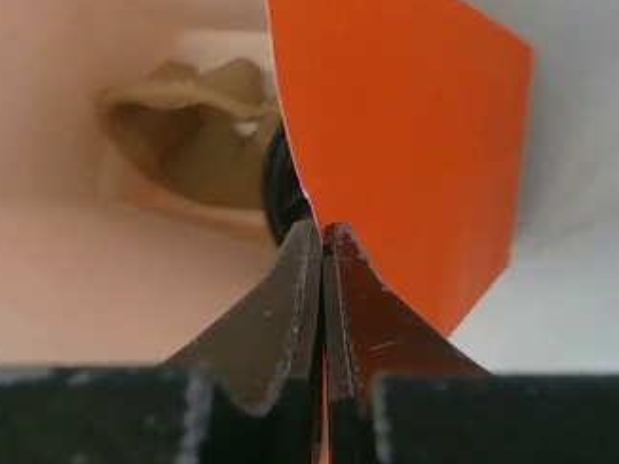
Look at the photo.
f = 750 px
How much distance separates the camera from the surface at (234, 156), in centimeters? 41.5 cm.
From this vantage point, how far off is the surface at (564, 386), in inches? 1.3 in.
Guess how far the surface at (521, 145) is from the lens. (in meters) 0.379 m.
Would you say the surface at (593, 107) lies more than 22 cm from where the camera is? Yes.
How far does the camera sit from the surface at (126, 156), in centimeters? 42.7 cm.
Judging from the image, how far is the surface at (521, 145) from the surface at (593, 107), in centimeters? 4.2 cm.
